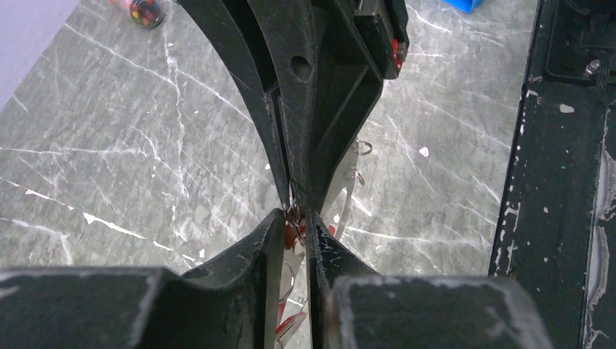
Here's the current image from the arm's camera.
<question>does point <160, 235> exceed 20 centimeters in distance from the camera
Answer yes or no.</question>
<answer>yes</answer>
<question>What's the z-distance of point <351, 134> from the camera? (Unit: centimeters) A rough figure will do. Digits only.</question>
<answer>16</answer>
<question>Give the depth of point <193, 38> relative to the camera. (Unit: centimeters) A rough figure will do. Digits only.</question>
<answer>45</answer>
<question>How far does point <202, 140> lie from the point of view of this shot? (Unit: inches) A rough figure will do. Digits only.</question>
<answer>15</answer>
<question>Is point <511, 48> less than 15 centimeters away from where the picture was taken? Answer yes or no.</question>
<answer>no</answer>
